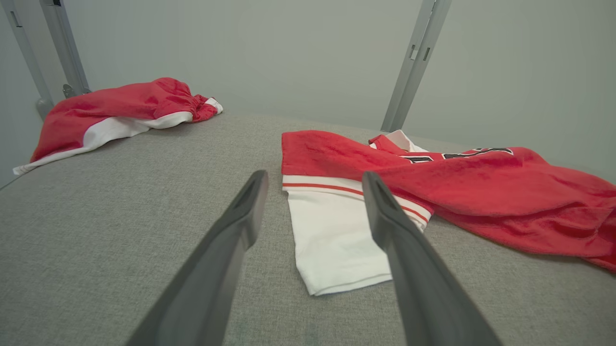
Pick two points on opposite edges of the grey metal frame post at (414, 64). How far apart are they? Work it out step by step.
True span ~ 6.6 cm
Opposite edges: (403, 60), (425, 68)
Span in the image = sqrt((425 - 403)**2 + (68 - 60)**2) = 23 px
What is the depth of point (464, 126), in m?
0.716
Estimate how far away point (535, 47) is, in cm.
59.0
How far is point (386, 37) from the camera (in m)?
0.592
